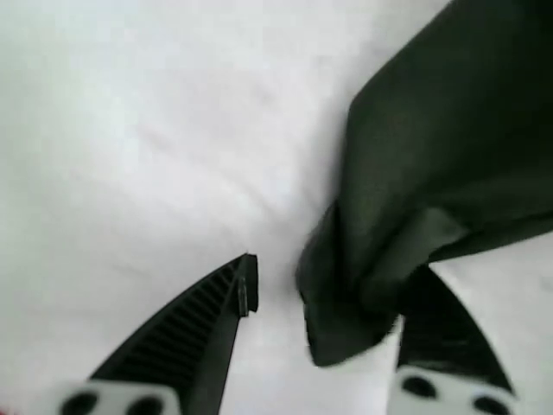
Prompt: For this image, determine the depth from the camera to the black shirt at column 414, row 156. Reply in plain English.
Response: The camera sees the black shirt at column 414, row 156 at a depth of 11.8 cm.

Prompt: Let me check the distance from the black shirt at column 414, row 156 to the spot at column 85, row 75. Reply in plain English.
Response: Straight-line distance, the black shirt at column 414, row 156 to the spot at column 85, row 75: 10.6 cm.

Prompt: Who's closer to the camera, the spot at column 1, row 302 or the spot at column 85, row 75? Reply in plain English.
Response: Comparing how far the spot at column 1, row 302 and the spot at column 85, row 75 are from the camera, the nearer is the spot at column 85, row 75.

